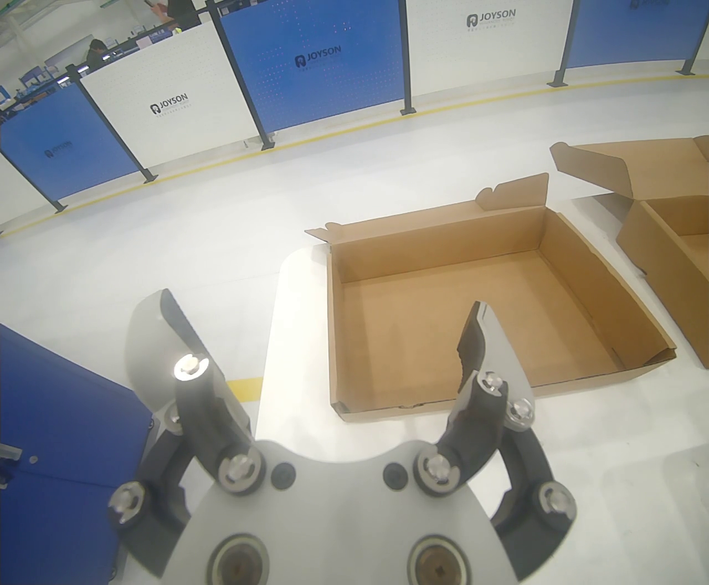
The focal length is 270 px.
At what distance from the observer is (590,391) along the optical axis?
26.2 centimetres

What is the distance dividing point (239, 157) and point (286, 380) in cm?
316.3

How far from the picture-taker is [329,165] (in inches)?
89.66

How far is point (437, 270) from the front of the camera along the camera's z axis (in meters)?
0.404

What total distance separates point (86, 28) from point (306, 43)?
202.0 centimetres

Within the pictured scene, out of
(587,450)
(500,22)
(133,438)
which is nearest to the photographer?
(587,450)

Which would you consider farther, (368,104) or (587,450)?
(368,104)

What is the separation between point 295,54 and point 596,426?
10.071 feet

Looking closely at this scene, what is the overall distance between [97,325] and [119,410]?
40.09 inches

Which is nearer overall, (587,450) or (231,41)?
(587,450)

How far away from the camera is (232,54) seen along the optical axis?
2200mm

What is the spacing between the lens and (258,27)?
6.764 ft

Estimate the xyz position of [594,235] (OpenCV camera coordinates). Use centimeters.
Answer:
(38.7, -8.6, 38.5)

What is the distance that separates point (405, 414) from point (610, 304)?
25.4 cm

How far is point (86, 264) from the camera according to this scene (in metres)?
2.140

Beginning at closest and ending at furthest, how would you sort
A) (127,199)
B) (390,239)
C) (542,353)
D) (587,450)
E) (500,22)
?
1. (587,450)
2. (542,353)
3. (390,239)
4. (500,22)
5. (127,199)

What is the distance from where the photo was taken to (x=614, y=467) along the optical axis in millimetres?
218

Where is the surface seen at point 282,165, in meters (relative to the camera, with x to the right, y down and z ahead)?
(-0.572, -1.189, 2.475)

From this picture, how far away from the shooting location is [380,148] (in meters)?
2.295

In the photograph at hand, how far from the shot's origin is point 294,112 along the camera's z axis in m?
2.648

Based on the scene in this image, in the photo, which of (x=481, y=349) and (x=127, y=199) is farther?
(x=127, y=199)

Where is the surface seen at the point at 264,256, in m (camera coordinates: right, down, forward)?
(-0.504, -0.231, 1.704)

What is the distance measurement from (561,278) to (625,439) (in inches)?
7.81
